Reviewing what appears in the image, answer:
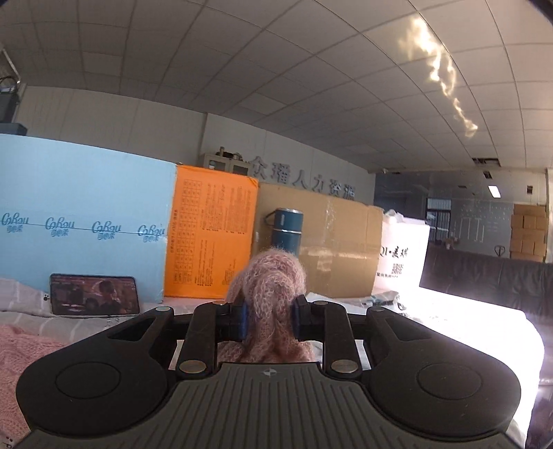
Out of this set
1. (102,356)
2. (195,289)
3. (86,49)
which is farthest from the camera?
(86,49)

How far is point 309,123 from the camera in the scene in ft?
12.806

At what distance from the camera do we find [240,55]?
2.265m

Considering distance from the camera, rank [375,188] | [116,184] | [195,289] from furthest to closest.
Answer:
[375,188] > [195,289] > [116,184]

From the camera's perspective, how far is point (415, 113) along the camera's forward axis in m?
2.761

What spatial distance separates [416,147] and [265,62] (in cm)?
310.9

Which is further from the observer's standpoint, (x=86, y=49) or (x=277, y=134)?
(x=277, y=134)

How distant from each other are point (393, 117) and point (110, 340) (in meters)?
3.874

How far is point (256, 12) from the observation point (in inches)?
61.55

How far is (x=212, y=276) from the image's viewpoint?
1.793 ft

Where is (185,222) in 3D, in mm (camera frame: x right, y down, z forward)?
(-169, -15, 518)

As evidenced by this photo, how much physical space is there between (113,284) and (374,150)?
16.537 ft

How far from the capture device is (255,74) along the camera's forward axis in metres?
2.638

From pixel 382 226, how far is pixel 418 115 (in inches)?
119.99

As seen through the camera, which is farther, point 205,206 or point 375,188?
point 375,188

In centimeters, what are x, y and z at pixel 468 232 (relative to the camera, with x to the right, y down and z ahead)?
(486.4, 7.3, 487.3)

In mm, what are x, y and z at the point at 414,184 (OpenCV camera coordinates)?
(3621, -1126, 5560)

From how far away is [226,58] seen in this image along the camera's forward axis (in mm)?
2315

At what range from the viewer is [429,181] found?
5.233m

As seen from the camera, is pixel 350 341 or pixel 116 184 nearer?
pixel 350 341

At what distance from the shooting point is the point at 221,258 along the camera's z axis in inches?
21.78

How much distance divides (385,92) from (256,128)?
2.466 m

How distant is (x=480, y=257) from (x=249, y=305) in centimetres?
187.0
